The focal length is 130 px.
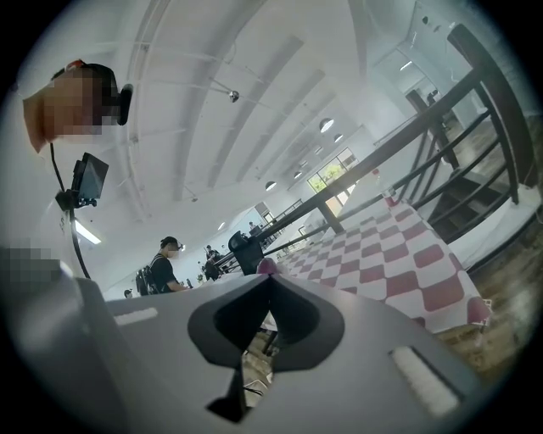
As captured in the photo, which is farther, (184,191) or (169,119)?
(184,191)

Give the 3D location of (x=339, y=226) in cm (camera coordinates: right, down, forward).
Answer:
(47.8, 10.2, 82.9)

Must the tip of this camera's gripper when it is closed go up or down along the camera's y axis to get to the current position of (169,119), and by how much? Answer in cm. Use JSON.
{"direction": "up", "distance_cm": 204.0}

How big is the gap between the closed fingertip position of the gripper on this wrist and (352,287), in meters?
0.452

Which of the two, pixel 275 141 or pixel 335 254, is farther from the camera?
pixel 275 141

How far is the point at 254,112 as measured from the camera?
3.186m

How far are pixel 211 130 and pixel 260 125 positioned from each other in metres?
1.669

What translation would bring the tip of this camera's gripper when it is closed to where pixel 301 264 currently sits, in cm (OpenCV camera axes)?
(21.1, 30.2, 70.5)

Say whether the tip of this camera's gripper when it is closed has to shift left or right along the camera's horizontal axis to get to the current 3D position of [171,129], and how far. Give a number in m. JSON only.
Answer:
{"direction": "left", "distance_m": 2.254}

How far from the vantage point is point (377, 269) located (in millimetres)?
356

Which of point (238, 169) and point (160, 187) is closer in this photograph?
point (160, 187)

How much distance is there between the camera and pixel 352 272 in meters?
0.439

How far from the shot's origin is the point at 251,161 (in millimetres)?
5167

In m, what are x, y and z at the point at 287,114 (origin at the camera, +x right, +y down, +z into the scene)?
(0.572, -3.518, 3.917)

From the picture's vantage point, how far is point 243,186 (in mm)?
6130

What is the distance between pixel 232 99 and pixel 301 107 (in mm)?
3309

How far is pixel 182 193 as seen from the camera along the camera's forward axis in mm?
4195

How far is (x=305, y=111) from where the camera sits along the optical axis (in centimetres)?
408.5

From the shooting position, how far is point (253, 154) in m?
4.995

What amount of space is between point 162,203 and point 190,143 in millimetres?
2537

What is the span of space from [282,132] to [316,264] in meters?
5.214

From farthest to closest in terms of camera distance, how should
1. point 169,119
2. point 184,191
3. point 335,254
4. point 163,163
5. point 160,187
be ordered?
point 184,191 → point 160,187 → point 163,163 → point 169,119 → point 335,254

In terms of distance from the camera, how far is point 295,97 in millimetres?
3380

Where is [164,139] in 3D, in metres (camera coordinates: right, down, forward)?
(-2.484, -1.691, 2.217)

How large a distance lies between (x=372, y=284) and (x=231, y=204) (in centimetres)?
576.4

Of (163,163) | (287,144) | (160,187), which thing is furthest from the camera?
(287,144)

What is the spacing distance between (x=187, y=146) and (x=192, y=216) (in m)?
2.893
